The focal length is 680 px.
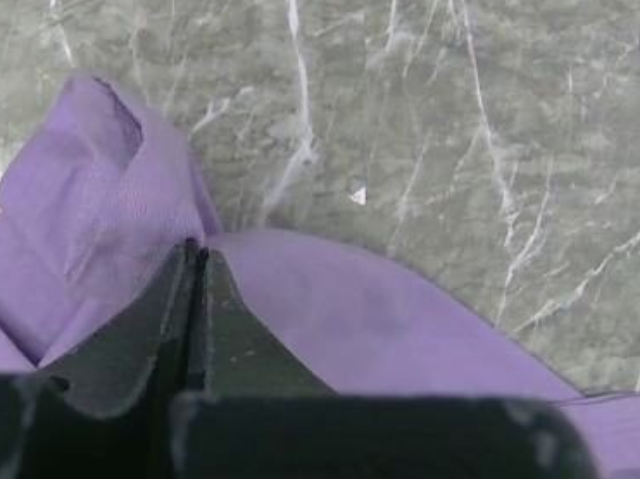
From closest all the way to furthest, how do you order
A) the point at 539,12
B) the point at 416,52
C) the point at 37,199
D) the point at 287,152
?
the point at 37,199 → the point at 287,152 → the point at 416,52 → the point at 539,12

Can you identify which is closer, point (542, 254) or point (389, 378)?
point (389, 378)

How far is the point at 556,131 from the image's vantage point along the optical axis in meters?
0.43

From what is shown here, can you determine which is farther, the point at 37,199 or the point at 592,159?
the point at 592,159

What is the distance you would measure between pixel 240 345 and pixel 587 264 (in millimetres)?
386

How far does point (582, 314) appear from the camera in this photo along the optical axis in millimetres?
436

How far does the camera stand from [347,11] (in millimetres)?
382

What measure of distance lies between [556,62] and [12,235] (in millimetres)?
334

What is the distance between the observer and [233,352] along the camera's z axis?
0.09 m

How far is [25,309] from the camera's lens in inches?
12.75

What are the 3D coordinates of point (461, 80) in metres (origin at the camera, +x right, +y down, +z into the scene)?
(0.083, -0.095, 0.407)

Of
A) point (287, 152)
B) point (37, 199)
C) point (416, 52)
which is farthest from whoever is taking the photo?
point (416, 52)

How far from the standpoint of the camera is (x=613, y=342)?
0.44 metres

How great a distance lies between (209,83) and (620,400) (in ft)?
1.03

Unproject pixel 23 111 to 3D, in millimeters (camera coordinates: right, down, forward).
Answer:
(-151, -65, 324)

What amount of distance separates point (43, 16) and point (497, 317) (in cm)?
30.6

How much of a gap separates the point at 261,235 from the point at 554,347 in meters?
0.20

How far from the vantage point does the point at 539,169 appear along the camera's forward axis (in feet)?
1.39

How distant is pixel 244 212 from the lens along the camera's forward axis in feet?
1.19

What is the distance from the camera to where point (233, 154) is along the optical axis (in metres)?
0.36

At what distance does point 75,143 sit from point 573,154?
299 millimetres

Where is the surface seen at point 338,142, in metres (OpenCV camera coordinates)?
(0.010, -0.055, 0.381)

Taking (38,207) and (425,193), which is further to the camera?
(425,193)
